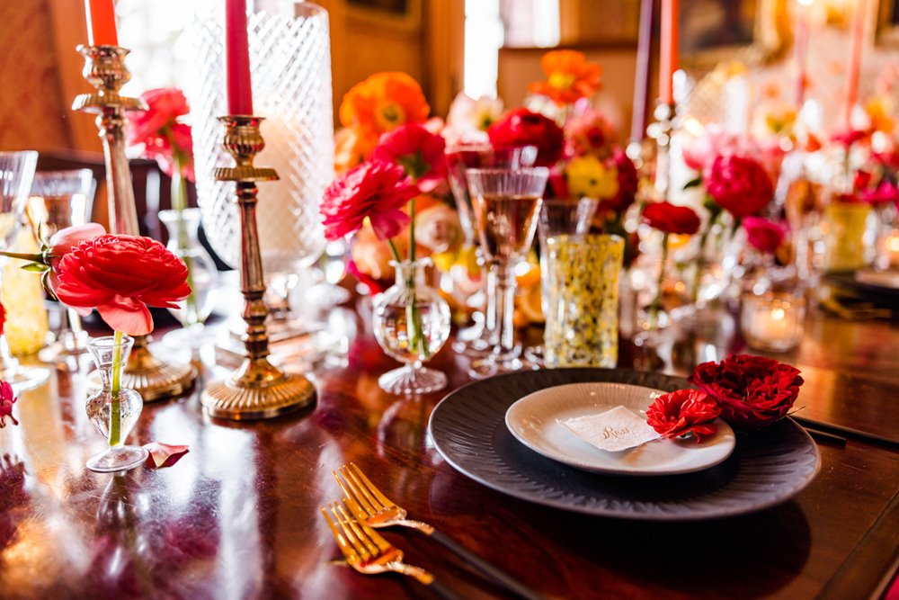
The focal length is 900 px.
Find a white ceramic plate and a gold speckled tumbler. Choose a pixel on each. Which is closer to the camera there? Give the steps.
White ceramic plate: pixel (595, 460), depth ≈ 54.4 cm
Gold speckled tumbler: pixel (582, 300), depth ≈ 71.2 cm
Depths: 54.4 < 71.2
Answer: white ceramic plate
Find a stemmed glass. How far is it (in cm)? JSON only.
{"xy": [505, 248], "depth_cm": 75.0}
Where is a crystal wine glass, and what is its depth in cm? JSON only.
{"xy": [459, 187], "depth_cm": 78.7}
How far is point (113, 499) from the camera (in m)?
0.538
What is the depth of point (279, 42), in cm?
75.6
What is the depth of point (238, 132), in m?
0.625
